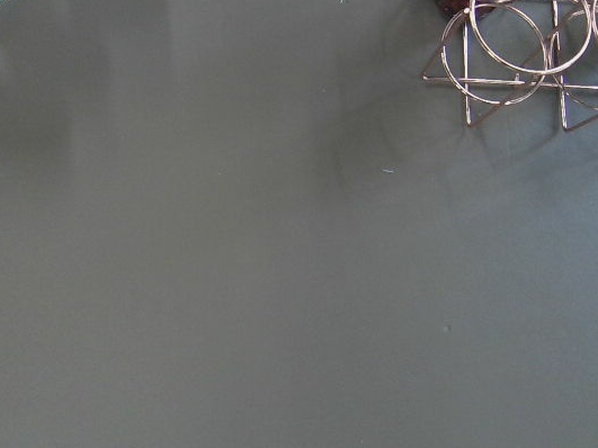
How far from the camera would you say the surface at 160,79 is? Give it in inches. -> 17.7 inches
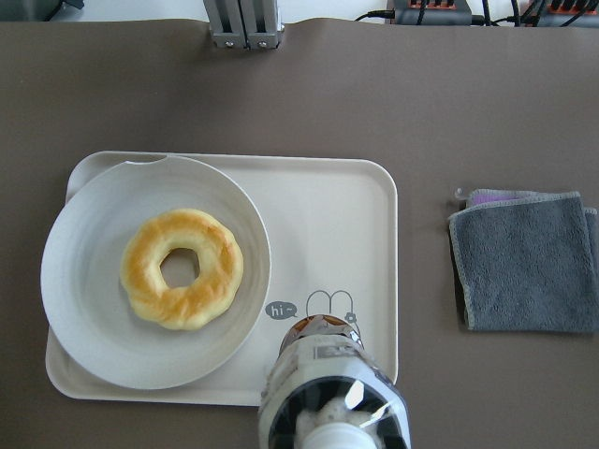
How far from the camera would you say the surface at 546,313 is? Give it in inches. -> 15.2 inches
